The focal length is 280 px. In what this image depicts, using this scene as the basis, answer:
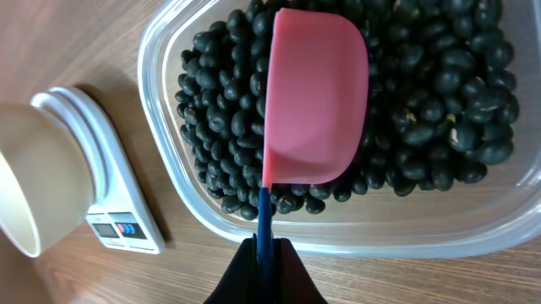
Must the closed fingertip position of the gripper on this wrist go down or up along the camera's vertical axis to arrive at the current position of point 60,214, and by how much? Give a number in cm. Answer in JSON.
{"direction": "down", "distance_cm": 2.5}

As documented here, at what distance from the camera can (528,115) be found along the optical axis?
0.391 ft

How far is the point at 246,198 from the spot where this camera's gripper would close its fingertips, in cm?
4.5

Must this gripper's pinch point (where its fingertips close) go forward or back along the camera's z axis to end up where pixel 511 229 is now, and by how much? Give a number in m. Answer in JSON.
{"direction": "back", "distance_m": 0.020}

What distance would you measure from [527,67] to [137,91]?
0.921ft

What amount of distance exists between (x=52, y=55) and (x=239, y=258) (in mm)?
392

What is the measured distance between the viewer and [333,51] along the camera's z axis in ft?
0.32

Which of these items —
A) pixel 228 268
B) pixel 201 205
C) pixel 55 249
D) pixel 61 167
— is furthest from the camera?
pixel 55 249

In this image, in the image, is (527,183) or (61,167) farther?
(61,167)

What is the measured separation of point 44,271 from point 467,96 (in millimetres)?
1070

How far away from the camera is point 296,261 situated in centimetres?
7.5

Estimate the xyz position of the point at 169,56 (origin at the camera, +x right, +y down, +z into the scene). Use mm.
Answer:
(-49, -48, 136)

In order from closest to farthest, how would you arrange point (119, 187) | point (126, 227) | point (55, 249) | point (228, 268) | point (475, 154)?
point (228, 268) < point (475, 154) < point (119, 187) < point (126, 227) < point (55, 249)

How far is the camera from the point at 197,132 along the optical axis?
13.9 centimetres

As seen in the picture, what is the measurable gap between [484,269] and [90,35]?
37.6 cm

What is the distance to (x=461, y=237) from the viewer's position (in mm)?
82

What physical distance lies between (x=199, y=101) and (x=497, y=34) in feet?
0.39

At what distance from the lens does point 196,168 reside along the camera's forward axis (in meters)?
0.15

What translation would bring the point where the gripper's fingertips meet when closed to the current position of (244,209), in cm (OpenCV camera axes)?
(-1.1, -0.5, 4.4)

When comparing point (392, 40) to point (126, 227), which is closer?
point (392, 40)

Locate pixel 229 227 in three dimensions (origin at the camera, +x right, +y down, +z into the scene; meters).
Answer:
(-0.020, 0.039, 0.142)

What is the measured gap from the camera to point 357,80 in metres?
0.10

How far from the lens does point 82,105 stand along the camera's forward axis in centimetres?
28.7

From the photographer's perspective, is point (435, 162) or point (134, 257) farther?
point (134, 257)

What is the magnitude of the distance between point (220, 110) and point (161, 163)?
179 millimetres

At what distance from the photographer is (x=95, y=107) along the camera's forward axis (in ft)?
0.96

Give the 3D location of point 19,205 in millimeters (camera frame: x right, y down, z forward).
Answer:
(-303, 66, 330)
